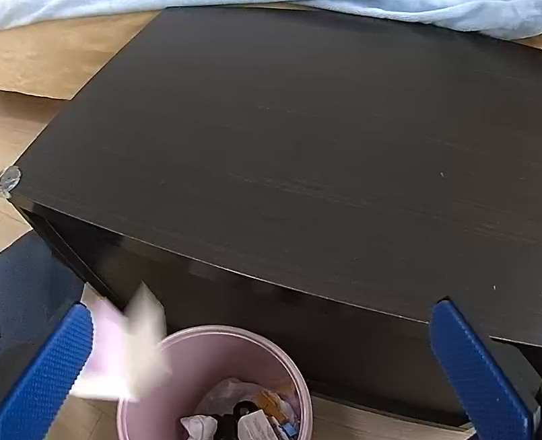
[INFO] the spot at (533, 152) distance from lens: 32.3 centimeters
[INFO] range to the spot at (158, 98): 43.4 centimeters
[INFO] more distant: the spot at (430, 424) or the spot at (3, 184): The spot at (430, 424)
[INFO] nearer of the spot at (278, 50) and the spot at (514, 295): The spot at (514, 295)
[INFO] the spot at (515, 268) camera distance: 26.4 centimeters
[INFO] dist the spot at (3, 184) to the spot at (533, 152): 54.0 centimeters
